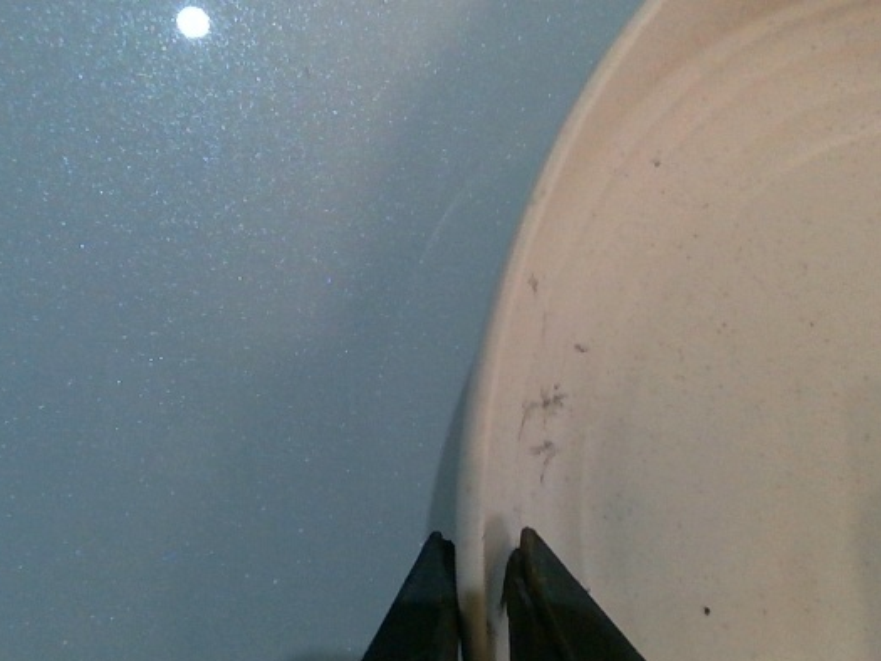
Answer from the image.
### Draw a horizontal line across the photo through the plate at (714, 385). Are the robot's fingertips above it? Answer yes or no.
no

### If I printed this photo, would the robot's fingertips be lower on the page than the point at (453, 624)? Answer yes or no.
no

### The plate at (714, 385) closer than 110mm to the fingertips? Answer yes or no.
yes

